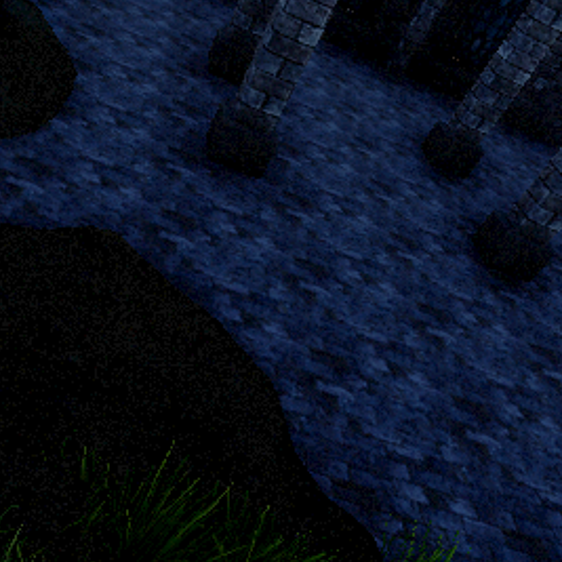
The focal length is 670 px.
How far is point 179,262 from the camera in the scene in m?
6.27

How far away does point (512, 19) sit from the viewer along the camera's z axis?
650 inches

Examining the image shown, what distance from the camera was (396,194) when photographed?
1032cm

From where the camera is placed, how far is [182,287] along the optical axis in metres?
5.96

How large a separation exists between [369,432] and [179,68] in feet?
22.7

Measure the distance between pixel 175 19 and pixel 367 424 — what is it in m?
9.10

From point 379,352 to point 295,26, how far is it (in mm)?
3593

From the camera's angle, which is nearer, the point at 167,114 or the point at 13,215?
the point at 13,215

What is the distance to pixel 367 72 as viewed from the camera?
15.4 metres

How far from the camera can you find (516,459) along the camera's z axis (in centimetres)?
628

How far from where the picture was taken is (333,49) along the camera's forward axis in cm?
1571

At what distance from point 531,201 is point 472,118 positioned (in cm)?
285

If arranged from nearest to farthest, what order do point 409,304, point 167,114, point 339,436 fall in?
point 339,436 → point 409,304 → point 167,114

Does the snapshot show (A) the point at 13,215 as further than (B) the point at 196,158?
No

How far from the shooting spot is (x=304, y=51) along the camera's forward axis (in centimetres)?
787

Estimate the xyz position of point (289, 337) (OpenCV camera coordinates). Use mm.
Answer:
(34, 546, 6122)

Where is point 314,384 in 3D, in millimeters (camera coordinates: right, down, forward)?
(247, 902, 5744)

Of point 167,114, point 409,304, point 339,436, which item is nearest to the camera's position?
point 339,436

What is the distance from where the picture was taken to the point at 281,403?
5326mm

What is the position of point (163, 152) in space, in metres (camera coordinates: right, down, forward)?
(-1.42, -1.43, 7.94)

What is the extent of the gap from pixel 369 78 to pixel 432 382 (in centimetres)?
972

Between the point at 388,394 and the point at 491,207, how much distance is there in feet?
21.2

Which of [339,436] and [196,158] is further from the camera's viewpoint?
[196,158]
